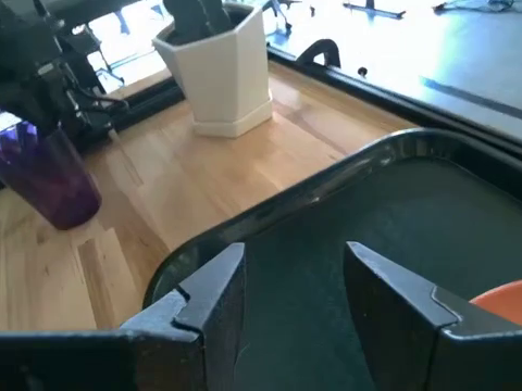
Prompt: Suppose the tray at pixel (470, 217) gets flicked horizontally so it leaves the picture as soon as possible. Does it go left or right?
Response: right

Prompt: Starting from the centre of the picture, which direction leads away from the cup, right or left?
Response: right

Prompt: For a narrow frame that holds only half the photo, left or right, which half should go in so the cup is excluded?
Response: right

